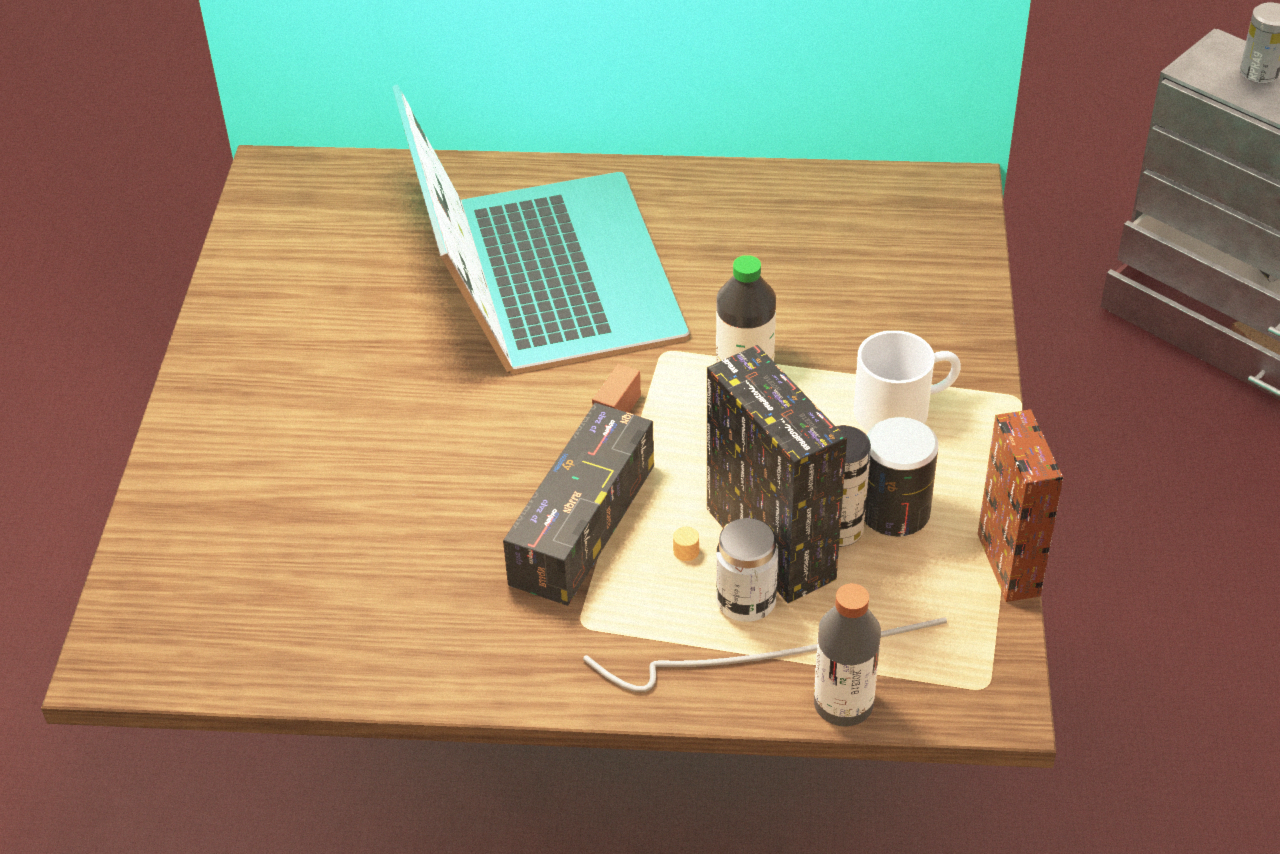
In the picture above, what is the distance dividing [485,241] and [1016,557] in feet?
2.621

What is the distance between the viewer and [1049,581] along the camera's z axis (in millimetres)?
3195

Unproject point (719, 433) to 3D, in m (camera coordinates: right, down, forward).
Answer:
(0.080, 0.007, 1.963)

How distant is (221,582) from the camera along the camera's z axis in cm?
202.0

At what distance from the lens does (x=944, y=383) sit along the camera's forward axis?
216.1 centimetres

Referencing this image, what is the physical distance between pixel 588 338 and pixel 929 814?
41.20 inches

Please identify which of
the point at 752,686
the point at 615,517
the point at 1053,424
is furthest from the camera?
the point at 1053,424

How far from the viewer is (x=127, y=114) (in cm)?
415.9

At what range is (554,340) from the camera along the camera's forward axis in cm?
224.8

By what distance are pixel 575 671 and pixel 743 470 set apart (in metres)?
0.259

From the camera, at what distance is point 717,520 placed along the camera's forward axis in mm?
2059

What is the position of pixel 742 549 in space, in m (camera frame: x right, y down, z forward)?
(0.100, 0.119, 1.904)

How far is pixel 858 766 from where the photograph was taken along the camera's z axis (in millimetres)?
2949

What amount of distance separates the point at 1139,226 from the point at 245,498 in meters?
1.992

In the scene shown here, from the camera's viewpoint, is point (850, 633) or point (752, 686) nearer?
point (850, 633)

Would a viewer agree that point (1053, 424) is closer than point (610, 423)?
No

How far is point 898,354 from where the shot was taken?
7.091ft
